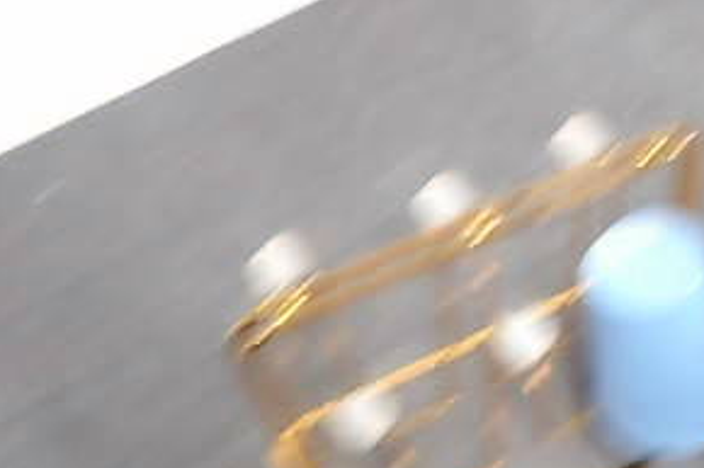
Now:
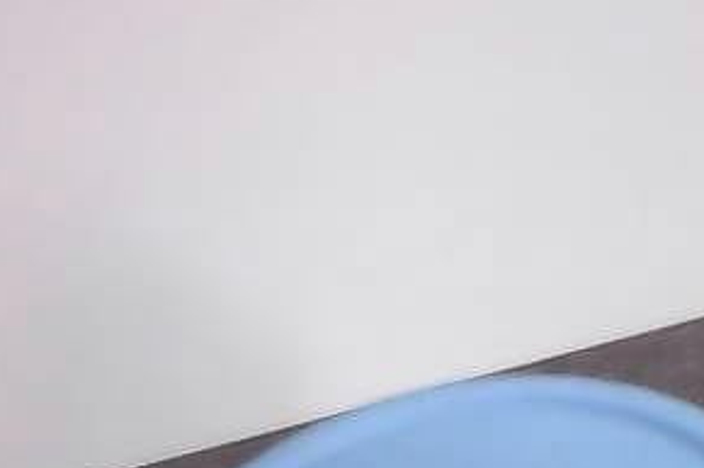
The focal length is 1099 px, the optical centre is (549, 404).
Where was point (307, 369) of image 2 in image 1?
[122, 36]
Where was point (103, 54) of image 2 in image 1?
out of view
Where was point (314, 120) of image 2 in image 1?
out of view
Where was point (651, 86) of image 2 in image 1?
out of view
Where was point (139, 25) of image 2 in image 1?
out of view
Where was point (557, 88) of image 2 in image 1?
out of view
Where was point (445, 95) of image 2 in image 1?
out of view
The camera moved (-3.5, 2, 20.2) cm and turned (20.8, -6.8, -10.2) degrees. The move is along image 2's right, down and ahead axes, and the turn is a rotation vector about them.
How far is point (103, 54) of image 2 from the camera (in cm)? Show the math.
Same point in image 1: out of view, so can't triangulate
Estimated depth ≈ 51.3 cm
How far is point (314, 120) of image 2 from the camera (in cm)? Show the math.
Same point in image 1: out of view, so can't triangulate
Estimated depth ≈ 57.9 cm
